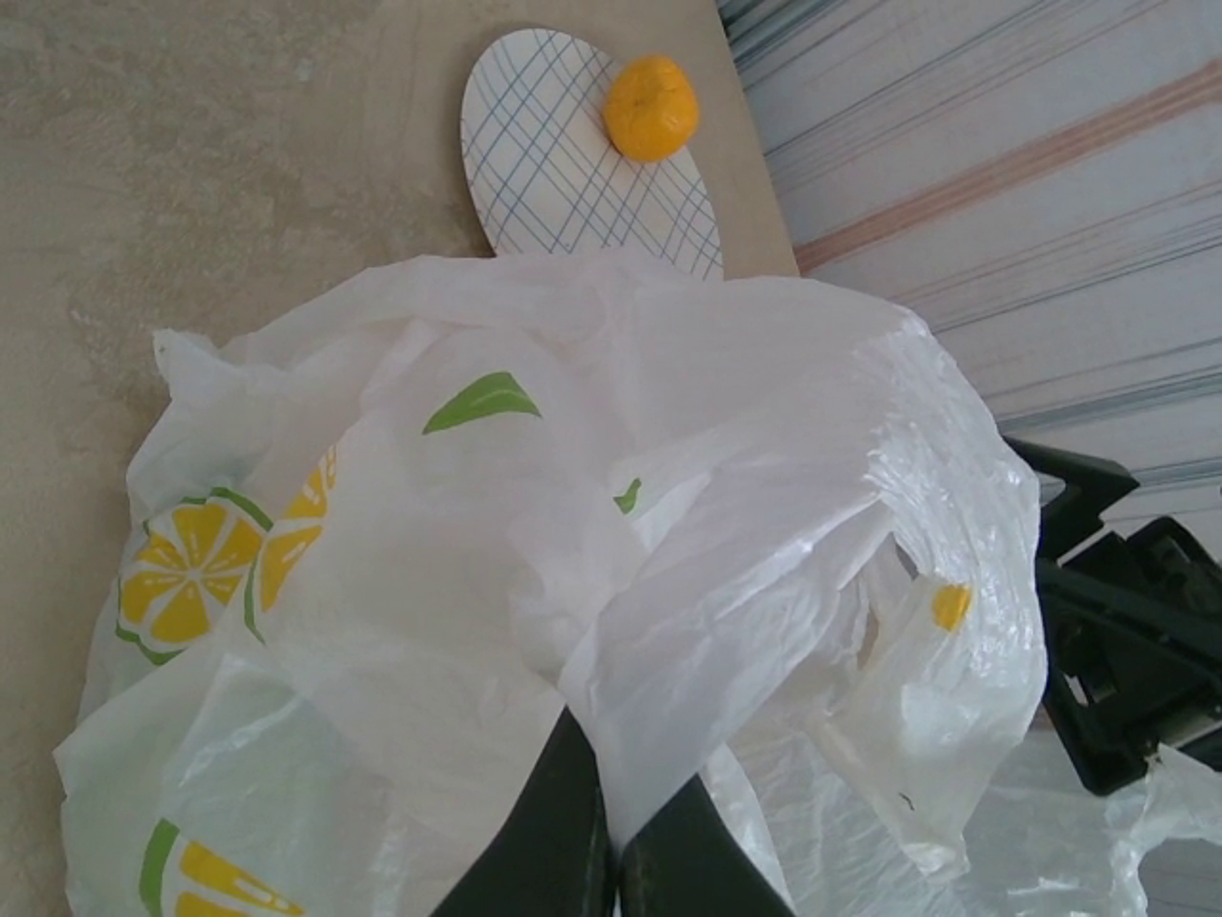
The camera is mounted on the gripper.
the orange fruit at [652, 109] width (real) (centimeters) ... 6
lens-to-orange fruit at [652, 109] distance (centimeters) ... 51
